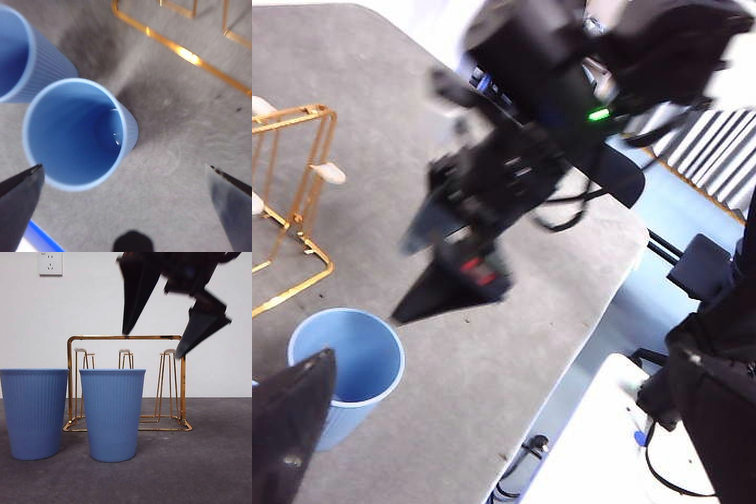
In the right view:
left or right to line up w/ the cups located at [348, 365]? Left.
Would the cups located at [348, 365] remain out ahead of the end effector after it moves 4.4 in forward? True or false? True.
